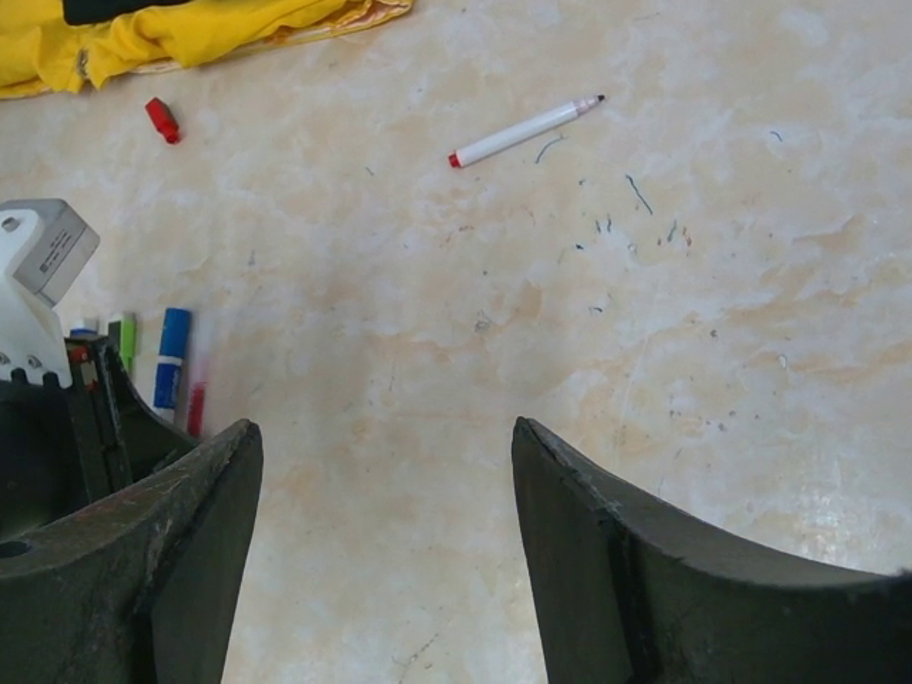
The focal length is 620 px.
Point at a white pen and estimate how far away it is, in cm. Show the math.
Position in the image: (560, 114)
Opposite edges: (449, 163), (604, 97)
Apparent span = √((604 - 449)² + (163 - 97)²) = 168 px
Actual span ≈ 8.7 cm
Distance from the camera = focal length × actual span / apparent span = 620 × 8.7 / 168 = 32.1 cm
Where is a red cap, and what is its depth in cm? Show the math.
Position in the image: (161, 117)
Opposite edges: (152, 100), (176, 143)
Apparent span = √((176 - 152)² + (143 - 100)²) = 49 px
Actual span ≈ 3.4 cm
Distance from the camera = focal length × actual span / apparent span = 620 × 3.4 / 49 = 43.0 cm
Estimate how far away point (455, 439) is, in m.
0.32
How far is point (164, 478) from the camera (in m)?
0.10
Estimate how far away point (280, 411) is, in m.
0.36
